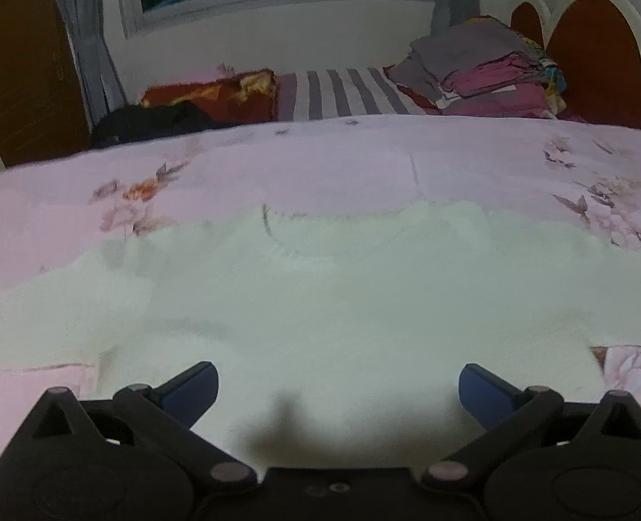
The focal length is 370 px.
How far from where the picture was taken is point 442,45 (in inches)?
53.82

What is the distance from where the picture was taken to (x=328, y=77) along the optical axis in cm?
162.6

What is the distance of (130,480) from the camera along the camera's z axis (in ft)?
0.169

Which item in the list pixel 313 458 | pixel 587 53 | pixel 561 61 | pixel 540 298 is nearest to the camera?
pixel 313 458

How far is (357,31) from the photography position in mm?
1634

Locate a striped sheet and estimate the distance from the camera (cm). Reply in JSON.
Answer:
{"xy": [344, 92], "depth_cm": 144.6}

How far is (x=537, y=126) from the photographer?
0.507m

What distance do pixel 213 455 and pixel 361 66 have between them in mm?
2011

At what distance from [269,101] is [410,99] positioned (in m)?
0.561

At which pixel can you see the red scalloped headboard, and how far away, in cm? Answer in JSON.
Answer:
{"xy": [593, 50], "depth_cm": 96.2}

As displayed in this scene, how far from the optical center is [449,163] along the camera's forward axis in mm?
423

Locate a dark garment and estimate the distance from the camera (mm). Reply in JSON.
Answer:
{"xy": [150, 122], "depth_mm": 1034}

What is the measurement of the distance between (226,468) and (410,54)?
1.909m

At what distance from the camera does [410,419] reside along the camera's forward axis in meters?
0.210

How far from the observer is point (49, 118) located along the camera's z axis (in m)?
1.613

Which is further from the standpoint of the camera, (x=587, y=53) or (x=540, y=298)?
(x=587, y=53)

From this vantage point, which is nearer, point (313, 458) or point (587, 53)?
point (313, 458)

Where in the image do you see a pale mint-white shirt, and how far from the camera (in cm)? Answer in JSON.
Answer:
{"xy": [329, 299], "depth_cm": 28.5}

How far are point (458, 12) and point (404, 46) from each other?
359mm

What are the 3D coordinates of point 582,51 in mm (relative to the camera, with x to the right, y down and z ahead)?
(1026, -864, 1025)

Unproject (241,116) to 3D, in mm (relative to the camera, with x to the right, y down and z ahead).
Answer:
(-261, -470, 1122)

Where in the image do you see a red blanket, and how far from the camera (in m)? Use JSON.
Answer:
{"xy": [210, 95], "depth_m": 1.273}

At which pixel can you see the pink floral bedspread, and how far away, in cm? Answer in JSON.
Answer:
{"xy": [299, 164], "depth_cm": 43.3}
